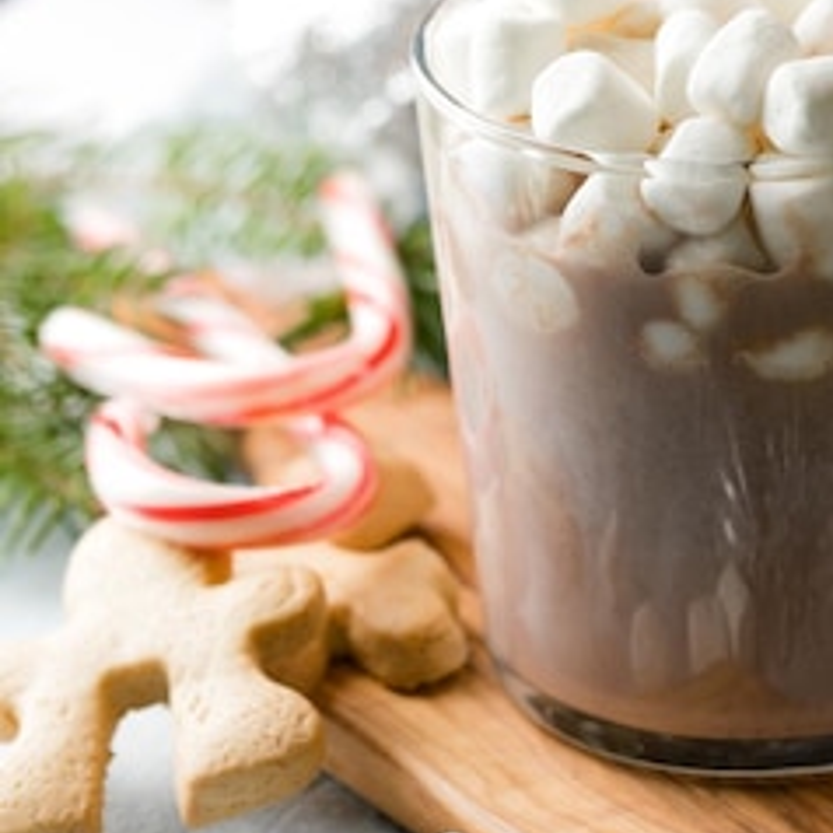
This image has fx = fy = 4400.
* **camera-to-striped candy cane @ column 243, row 393 distance (millimetres):** 633
* **point column 687, row 145 range from camera (millimetres):** 550
* **est. distance the pile of marshmallows @ column 708, row 75 to the hot chocolate drink @ column 740, row 337 (millimetres):** 33
* **the hot chocolate drink @ column 740, row 337 observed depth (millimetres):** 553
